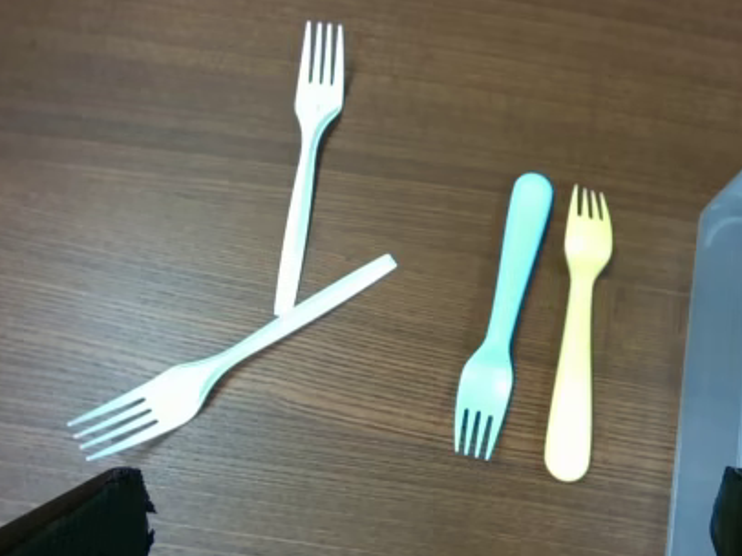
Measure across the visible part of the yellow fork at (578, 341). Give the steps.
Actual size ≈ 15.7 cm
Opposite edges: (565, 480), (593, 193)
Size in pixels = √((593 - 565)² + (480 - 193)²) = 288 px
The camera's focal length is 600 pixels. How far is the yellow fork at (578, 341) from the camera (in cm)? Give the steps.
Depth = focal length · actual size / size in pixels = 600 · 15.7 / 288 = 32.7 cm
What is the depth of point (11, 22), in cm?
34.6
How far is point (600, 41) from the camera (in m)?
0.38
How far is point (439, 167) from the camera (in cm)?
33.6
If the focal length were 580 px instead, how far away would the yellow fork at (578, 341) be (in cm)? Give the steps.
Depth = focal length · actual size / size in pixels = 580 · 15.7 / 288 = 31.6 cm
